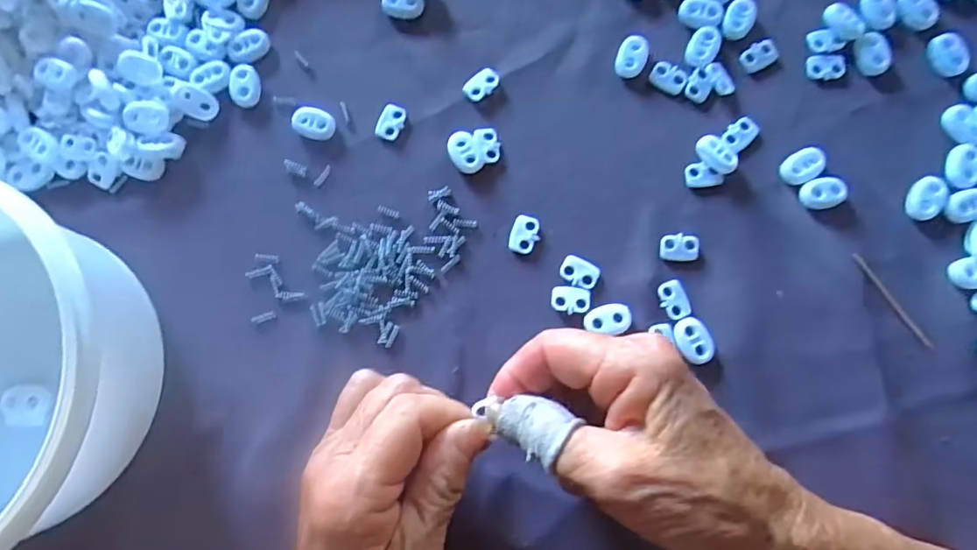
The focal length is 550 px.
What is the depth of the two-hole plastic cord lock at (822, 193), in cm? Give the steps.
Endpoints: (798, 197), (848, 189)
Real size ≈ 2.5 cm
Size in the image = √((848 - 798)² + (197 - 189)²) = 51 px
Depth = focal length · real size / size in the image = 550 · 2.5 / 51 = 27.0 cm
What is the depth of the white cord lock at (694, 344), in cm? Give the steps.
Endpoints: (681, 319), (705, 363)
Real size ≈ 2.4 cm
Size in the image = √((705 - 681)² + (363 - 319)²) = 50 px
Depth = focal length · real size / size in the image = 550 · 2.4 / 50 = 26.4 cm
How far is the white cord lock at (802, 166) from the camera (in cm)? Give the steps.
Endpoints: (780, 177), (825, 154)
Real size ≈ 2.5 cm
Size in the image = √((825 - 780)² + (177 - 154)²) = 51 px
Depth = focal length · real size / size in the image = 550 · 2.5 / 51 = 27.0 cm
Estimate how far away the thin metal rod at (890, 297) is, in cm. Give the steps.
Endpoints: (852, 253), (931, 349)
Real size ≈ 6.0 cm
Size in the image = √((931 - 852)² + (349 - 253)²) = 124 px
Depth = focal length · real size / size in the image = 550 · 6.0 / 124 = 26.6 cm
